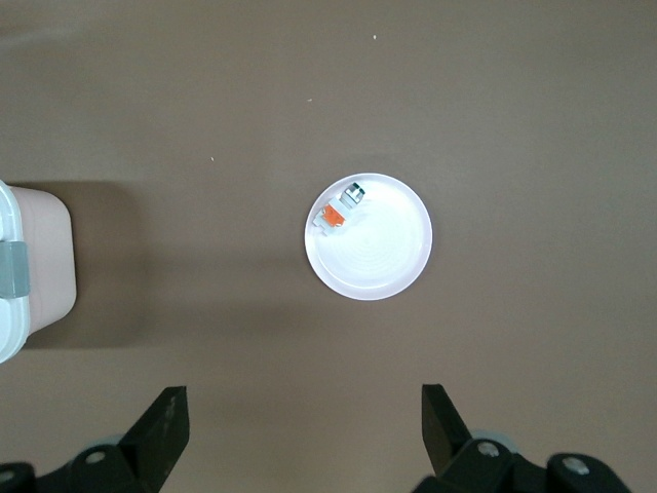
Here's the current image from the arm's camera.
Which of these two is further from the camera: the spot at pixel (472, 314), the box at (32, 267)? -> The spot at pixel (472, 314).
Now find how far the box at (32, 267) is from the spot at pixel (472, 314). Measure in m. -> 0.61 m.
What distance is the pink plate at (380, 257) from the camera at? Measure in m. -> 0.60 m.
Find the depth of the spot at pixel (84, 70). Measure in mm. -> 583 mm.
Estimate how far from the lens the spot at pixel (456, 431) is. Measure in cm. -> 11 cm.
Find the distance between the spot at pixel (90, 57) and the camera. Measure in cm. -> 58 cm.
